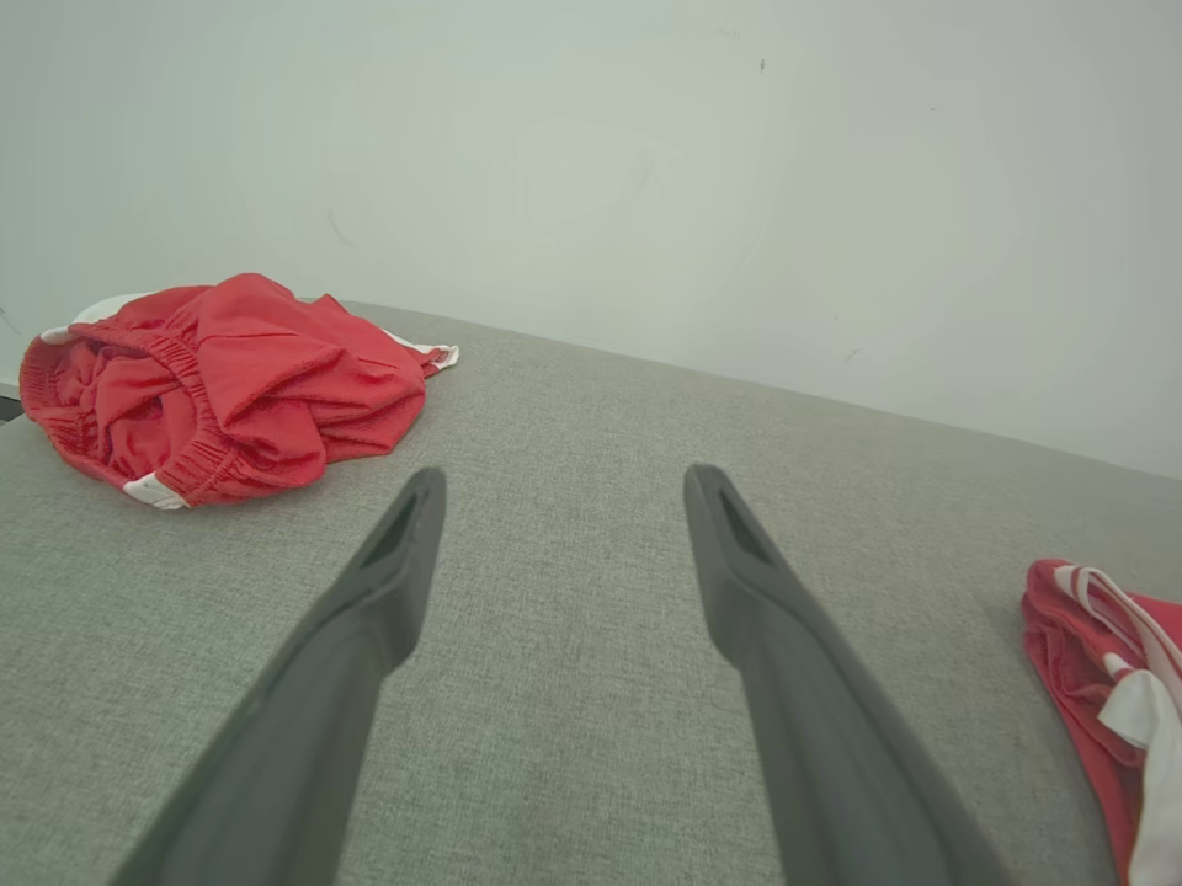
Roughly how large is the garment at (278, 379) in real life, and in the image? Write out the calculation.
Actual span ≈ 22.7 cm
Endpoints: (39, 425), (453, 347)
Span in pixels = sqrt((453 - 39)^2 + (425 - 347)^2) = 421 px
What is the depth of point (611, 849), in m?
0.18
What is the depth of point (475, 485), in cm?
29.5
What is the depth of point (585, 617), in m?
0.24
